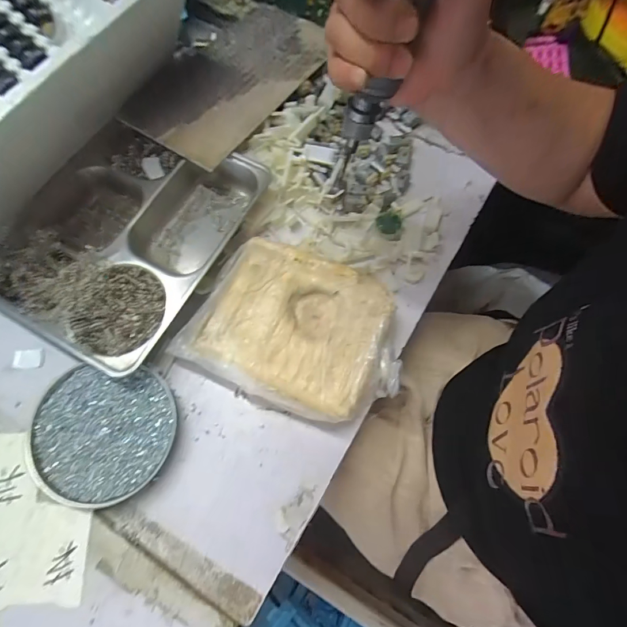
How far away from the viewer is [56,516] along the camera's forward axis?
1.022ft

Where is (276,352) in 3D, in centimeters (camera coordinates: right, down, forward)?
(-3.8, 4.0, 36.5)

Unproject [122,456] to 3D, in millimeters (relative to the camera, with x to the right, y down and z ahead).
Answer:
(-185, 139, 333)

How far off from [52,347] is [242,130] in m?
0.339

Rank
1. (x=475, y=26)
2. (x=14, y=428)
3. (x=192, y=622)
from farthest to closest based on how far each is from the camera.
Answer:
1. (x=14, y=428)
2. (x=192, y=622)
3. (x=475, y=26)

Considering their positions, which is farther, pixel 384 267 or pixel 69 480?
pixel 384 267

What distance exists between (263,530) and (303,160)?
1.347 ft

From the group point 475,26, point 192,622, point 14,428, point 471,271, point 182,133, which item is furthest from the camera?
point 471,271

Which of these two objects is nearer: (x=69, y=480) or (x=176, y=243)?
(x=69, y=480)

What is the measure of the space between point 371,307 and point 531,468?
20.4 cm

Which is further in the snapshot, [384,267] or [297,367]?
[384,267]

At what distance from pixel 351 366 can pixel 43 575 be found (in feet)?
1.101

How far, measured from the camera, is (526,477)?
0.226 metres

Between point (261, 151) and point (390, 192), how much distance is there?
16.6cm

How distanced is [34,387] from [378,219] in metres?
0.424

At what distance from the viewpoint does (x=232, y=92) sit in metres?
0.474

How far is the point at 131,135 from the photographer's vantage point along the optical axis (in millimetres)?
438

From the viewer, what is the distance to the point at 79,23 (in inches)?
12.59

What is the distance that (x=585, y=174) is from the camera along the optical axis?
349mm

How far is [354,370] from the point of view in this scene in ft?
1.175

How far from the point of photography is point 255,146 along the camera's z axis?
449mm

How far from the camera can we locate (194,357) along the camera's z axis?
0.348 meters

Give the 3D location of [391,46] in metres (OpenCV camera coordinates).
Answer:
(0.042, -0.145, 0.209)
